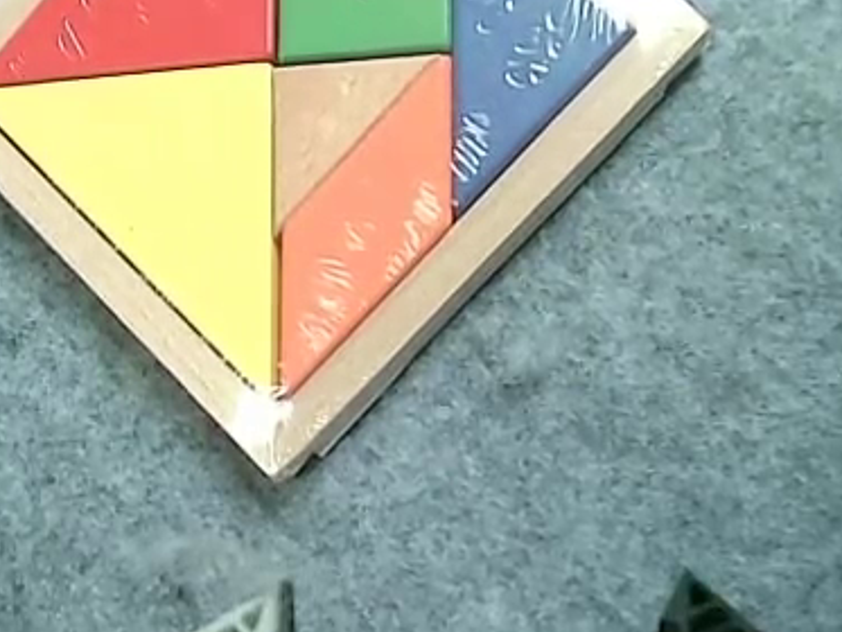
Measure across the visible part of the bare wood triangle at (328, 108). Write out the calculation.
Actual size ≈ 2.3 cm
Opposite edges: (289, 67), (357, 139)
Apparent size = √((357 - 289)² + (139 - 67)²) = 99 px
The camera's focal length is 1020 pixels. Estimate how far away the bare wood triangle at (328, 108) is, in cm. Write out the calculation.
Depth = focal length · actual size / apparent size = 1020 · 2.3 / 99 = 23.7 cm
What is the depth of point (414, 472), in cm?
22.2
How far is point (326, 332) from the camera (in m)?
0.22
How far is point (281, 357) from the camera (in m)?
0.22
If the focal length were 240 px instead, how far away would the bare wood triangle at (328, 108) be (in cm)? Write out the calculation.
Depth = focal length · actual size / apparent size = 240 · 2.3 / 99 = 5.6 cm
